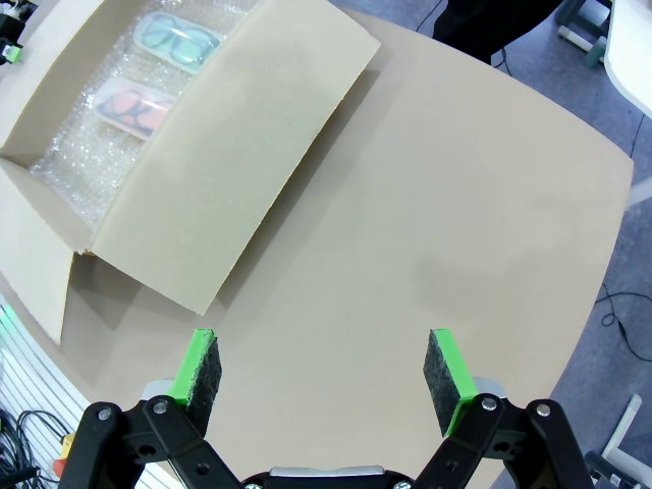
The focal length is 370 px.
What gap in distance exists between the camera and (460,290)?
1.107 feet

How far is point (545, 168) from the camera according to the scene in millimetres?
341

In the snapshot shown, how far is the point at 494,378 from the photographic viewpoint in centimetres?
31.9

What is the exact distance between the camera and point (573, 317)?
0.316 metres

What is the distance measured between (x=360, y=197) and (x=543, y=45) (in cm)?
129.9

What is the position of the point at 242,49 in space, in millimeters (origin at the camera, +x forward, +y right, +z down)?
(305, -79, -190)

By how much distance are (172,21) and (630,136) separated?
1.486 m

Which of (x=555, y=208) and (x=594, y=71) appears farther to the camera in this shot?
(x=594, y=71)

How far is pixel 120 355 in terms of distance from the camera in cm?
37.6

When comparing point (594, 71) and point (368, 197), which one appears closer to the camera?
point (368, 197)

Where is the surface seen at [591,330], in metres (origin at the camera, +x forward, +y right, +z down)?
(0.868, 0.779, 0.233)

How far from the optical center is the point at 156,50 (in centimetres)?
39.9

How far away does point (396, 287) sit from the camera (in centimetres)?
34.6

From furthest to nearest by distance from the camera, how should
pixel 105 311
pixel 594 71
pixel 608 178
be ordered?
pixel 594 71 → pixel 105 311 → pixel 608 178

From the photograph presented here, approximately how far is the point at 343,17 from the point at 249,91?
134 millimetres

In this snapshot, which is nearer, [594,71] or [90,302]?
[90,302]

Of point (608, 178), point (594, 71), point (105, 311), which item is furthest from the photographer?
point (594, 71)

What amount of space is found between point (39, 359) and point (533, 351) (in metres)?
0.826

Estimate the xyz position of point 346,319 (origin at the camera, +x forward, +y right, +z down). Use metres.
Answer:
(0.349, 0.019, 0.065)

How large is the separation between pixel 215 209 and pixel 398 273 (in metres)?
0.182

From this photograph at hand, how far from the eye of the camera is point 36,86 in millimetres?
344

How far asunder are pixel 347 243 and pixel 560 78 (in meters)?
1.258

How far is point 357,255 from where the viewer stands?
1.168 ft
